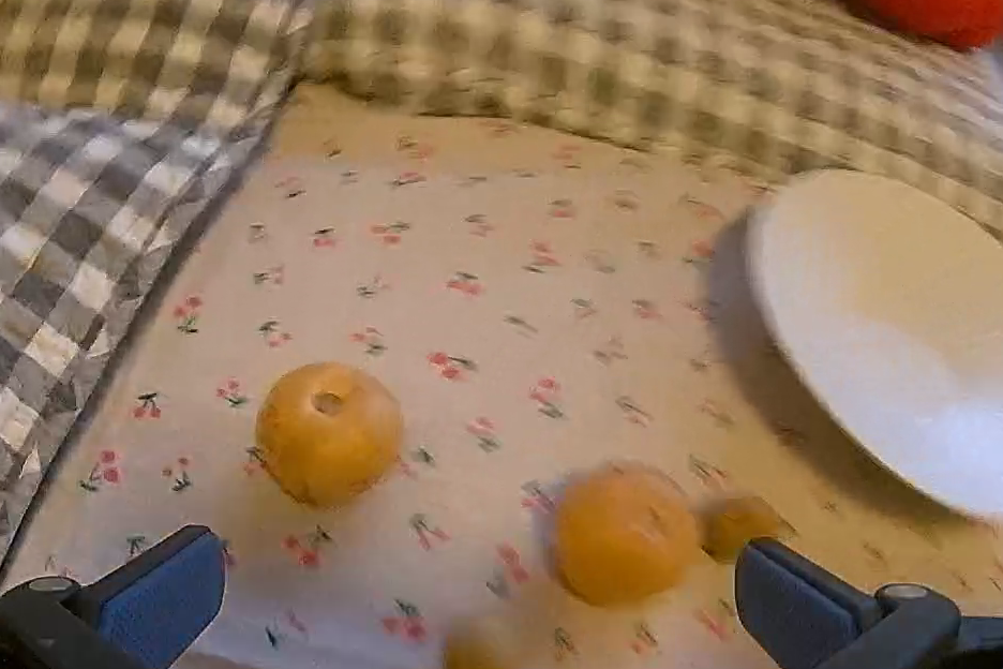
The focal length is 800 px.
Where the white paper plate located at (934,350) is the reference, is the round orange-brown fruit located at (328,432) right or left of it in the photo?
Left.
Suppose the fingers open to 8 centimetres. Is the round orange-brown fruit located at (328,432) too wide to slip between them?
No.
